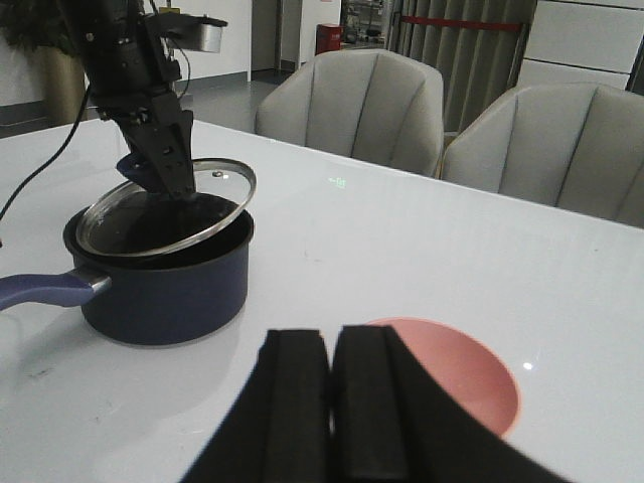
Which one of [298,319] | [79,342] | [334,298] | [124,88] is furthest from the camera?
[334,298]

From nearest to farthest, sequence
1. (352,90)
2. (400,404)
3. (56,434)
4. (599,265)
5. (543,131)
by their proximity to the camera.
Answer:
(400,404) < (56,434) < (599,265) < (543,131) < (352,90)

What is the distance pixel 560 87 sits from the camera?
108.1 centimetres

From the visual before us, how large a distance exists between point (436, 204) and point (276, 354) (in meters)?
0.740

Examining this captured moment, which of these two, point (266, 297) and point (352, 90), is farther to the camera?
point (352, 90)

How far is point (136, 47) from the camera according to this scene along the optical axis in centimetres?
39.3

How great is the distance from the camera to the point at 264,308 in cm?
51.1

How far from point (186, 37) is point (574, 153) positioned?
91.4cm

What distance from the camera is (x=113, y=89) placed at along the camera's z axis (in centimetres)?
39.6

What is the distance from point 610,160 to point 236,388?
3.058 feet

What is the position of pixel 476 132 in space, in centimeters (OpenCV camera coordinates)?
(33.9, -21.1, 107.4)

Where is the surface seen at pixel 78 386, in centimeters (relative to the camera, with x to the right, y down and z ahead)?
(-19.2, 12.5, 39.9)

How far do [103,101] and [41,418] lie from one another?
0.246 metres

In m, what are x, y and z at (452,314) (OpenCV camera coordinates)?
(0.143, 0.090, 0.533)

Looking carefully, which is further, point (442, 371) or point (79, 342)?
point (79, 342)

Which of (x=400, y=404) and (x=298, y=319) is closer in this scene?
(x=400, y=404)

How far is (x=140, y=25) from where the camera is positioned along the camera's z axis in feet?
1.285

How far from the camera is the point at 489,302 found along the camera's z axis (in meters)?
0.561

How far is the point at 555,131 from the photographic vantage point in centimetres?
107.0

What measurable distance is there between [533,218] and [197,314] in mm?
568

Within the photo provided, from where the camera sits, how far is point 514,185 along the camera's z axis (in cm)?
110.2

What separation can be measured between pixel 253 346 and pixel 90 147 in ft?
2.085

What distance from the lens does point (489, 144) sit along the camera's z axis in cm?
108.1
